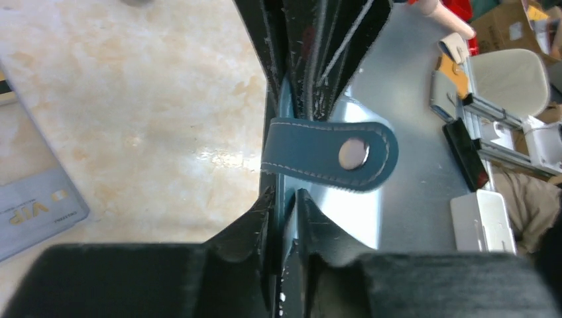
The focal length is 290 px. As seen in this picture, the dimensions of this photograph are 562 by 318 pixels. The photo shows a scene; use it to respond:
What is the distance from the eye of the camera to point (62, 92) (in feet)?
0.993

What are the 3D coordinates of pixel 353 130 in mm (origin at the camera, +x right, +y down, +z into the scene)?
(20, -8, 86)

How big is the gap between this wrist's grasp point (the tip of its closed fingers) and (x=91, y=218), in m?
0.245

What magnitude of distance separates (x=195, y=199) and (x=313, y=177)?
28.3cm

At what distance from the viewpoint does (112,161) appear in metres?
0.311

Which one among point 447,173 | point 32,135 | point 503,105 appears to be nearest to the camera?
point 32,135

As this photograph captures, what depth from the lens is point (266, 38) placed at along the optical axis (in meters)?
0.113

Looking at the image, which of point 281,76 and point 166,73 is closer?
point 281,76

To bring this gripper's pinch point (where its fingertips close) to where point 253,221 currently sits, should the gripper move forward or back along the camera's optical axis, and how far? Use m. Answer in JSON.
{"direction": "back", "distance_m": 0.052}

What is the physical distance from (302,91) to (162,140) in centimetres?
27.1

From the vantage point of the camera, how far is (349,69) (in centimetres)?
14.1

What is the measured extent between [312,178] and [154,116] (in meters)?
0.309

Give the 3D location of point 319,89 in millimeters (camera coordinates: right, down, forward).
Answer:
(15, -31, 128)

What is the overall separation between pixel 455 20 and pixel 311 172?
34.94 inches

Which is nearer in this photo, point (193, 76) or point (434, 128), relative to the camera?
point (193, 76)

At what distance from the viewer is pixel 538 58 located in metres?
1.162

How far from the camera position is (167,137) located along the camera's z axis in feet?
1.137

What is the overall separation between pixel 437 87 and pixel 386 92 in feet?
0.538

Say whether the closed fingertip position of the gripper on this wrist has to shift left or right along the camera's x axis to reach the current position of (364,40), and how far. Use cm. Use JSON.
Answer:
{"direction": "right", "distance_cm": 3.8}

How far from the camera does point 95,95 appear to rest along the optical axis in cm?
31.8

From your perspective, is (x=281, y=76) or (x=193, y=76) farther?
(x=193, y=76)

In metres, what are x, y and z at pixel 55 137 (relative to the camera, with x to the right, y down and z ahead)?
(-0.236, -0.022, 0.290)

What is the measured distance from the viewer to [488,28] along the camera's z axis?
2615mm

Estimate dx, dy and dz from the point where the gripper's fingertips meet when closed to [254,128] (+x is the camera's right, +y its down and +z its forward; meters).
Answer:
(-0.044, -0.064, 0.263)

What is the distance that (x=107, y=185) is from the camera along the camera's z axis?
0.992 ft

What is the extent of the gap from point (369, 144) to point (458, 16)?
3.072ft

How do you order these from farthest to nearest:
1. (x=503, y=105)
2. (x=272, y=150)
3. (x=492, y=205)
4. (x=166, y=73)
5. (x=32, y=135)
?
(x=503, y=105) > (x=492, y=205) > (x=166, y=73) > (x=32, y=135) > (x=272, y=150)
